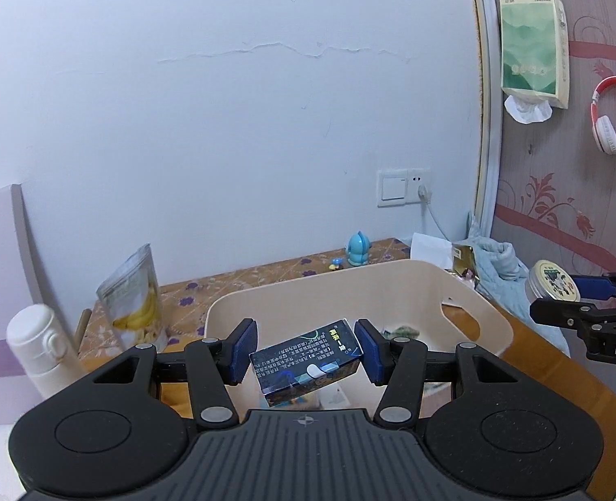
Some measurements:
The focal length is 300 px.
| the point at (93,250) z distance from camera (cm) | 50.6 |
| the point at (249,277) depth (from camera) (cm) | 61.7 |
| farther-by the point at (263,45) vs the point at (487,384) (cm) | 42.2 |
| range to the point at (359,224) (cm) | 72.8 |
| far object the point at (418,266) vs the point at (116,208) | point at (116,208) |
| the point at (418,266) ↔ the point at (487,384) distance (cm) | 35.3 |
